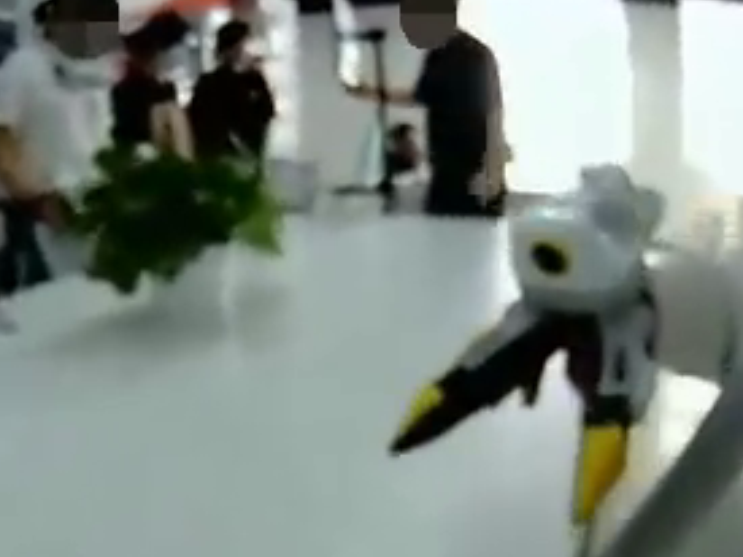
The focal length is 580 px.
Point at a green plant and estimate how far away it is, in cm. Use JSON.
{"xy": [171, 209], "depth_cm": 82.1}
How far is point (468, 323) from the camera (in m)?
0.858
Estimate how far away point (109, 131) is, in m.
1.666
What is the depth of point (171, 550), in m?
0.409
